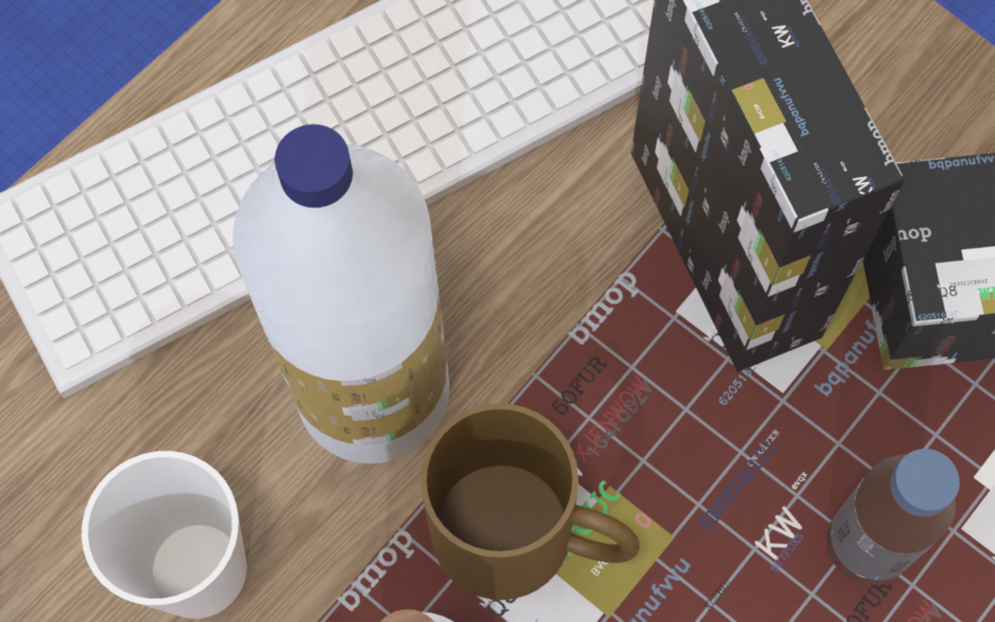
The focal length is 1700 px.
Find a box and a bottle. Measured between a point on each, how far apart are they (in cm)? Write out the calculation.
Box: at (759, 166), depth ~ 78.8 cm
Bottle: at (347, 293), depth ~ 72.7 cm
Difference across the image ~ 19.5 cm
Depth difference = 78.8 - 72.7 = 6.1 cm
Total distance = sqrt(difference across the image**2 + depth difference**2) = sqrt(19.5**2 + 6.1**2) = 20.4 cm
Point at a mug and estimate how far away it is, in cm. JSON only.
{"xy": [509, 503], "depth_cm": 94.4}
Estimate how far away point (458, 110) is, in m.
1.013
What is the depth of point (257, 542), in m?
0.943
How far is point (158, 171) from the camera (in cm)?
100.1
